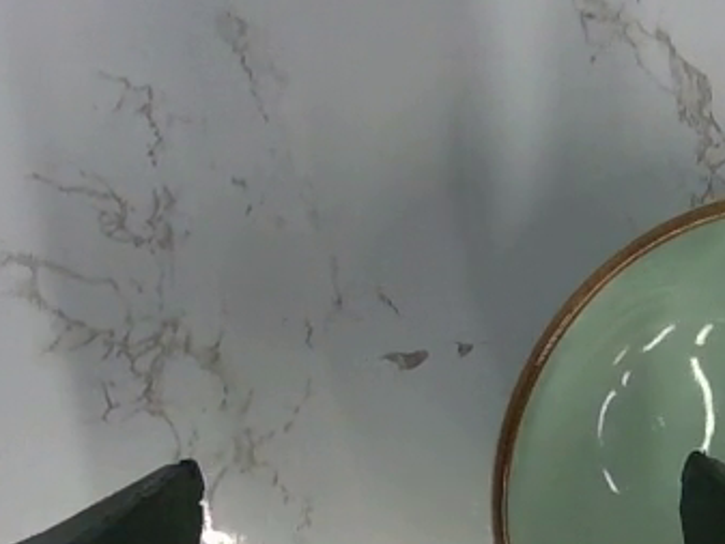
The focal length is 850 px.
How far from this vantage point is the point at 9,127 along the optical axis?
0.670ft

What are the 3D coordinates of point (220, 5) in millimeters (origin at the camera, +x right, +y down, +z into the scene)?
(-32, -61, 208)

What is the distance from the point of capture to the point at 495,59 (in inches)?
8.49

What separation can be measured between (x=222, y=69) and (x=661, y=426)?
14.8 cm

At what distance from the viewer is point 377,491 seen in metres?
0.220

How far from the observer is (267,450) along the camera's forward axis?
8.49 inches

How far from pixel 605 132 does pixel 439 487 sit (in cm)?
10.3

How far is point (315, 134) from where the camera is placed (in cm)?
21.2

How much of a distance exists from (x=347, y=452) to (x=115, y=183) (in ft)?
0.284

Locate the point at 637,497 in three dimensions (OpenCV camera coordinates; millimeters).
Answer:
(78, 64, 229)

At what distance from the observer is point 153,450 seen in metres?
0.213

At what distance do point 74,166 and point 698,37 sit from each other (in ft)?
0.523

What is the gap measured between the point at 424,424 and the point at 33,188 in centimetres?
11.0

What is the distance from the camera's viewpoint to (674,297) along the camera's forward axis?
0.741ft

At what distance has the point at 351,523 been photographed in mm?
220

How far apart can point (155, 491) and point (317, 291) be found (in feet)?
0.310

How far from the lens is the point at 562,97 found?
0.716 ft

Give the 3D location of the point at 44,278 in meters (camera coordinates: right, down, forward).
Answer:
(-0.074, 0.002, 0.207)
